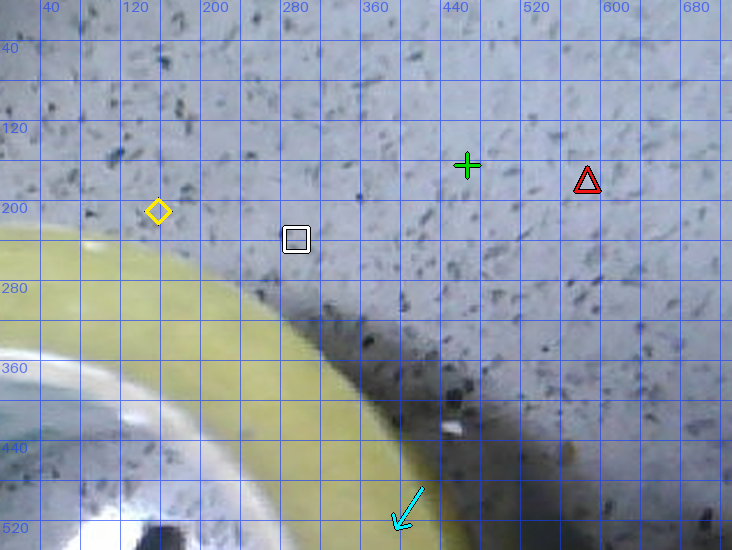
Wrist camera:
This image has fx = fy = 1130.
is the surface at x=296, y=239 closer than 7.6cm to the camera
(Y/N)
N
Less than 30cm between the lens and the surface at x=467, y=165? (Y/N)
Y
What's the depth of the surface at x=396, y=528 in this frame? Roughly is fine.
12cm.
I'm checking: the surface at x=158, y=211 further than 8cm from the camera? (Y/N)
Y
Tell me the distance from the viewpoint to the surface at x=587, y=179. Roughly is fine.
About 17cm.
